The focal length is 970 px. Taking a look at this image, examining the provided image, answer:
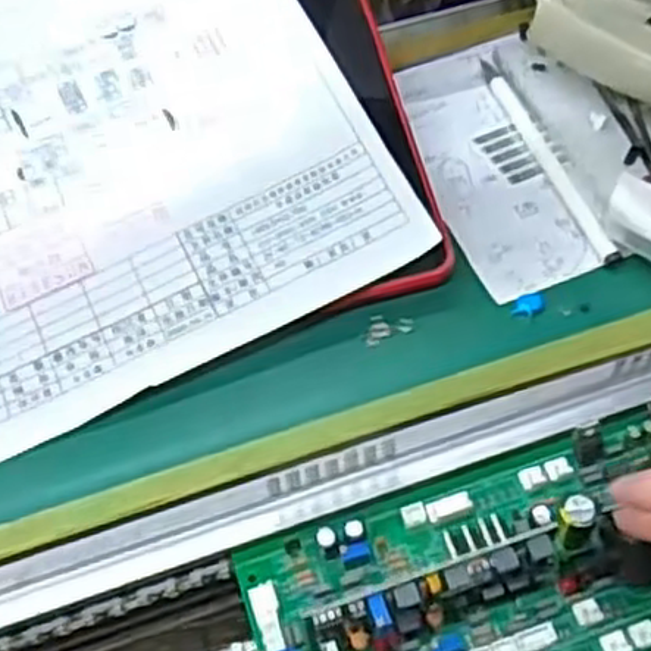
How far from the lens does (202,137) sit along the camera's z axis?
402 millimetres

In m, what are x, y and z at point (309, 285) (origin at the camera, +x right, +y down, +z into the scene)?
(-0.006, -0.016, 0.379)

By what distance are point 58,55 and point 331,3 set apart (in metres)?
0.12

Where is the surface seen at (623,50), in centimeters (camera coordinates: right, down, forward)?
(12.6, -11.6, 40.3)

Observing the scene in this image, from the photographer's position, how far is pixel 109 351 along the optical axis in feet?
1.23

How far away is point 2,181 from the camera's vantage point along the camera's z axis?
404 millimetres

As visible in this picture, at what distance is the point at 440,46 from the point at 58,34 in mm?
179

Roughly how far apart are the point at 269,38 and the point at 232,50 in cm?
1.7

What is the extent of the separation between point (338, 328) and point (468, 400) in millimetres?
58

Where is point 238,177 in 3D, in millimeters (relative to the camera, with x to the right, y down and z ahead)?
(-35, -61, 395)

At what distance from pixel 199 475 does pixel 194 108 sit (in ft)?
0.52

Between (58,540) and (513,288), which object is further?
(513,288)

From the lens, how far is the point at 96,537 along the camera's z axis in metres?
0.34

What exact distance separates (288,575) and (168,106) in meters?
0.20

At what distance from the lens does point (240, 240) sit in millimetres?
386

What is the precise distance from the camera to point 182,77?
1.349 ft

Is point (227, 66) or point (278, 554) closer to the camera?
point (278, 554)

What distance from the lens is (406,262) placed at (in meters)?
0.38

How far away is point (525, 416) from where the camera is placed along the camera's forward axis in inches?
14.37

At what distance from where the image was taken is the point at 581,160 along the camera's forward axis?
0.42 meters
